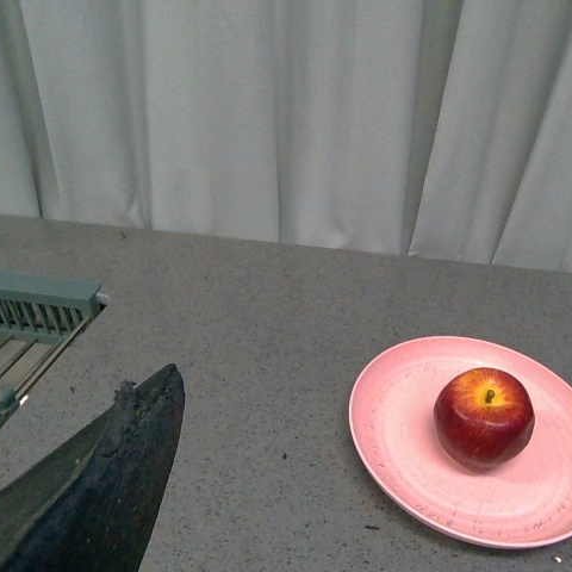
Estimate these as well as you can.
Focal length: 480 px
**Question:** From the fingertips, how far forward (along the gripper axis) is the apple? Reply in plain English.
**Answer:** Depth-wise, along the approach, the apple lies in front of the fingers by 20.1 centimeters.

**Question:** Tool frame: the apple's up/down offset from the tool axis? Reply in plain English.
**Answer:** In the eye-in-hand camera, the up/down gap between the gripper's aim and the apple is 20.3 centimeters down.

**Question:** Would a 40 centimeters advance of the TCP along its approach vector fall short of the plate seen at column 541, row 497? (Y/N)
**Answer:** N

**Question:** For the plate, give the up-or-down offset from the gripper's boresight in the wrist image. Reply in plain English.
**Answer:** In the wrist view, the vertical jog that puts the tool tip in line with the plate is 27.5 centimeters down.

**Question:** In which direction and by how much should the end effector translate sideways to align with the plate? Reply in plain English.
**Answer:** Laterally, the plate lies away from the gripper tips by 16.3 centimeters to the right.

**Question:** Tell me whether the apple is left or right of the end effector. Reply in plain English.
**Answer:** The side of the gripper that the apple is on is the right.

